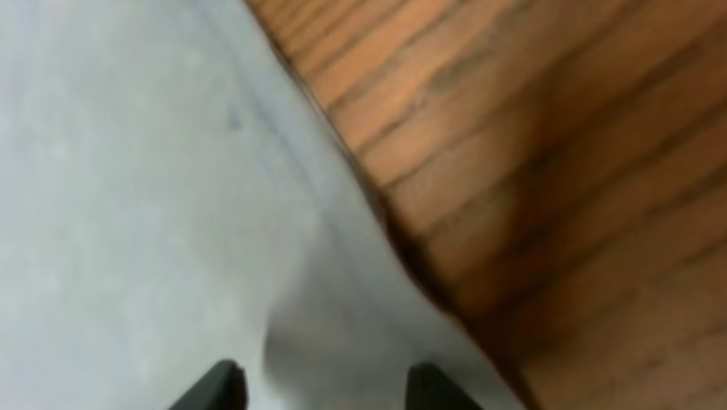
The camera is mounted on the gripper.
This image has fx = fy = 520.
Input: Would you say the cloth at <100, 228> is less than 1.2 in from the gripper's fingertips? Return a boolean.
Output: false
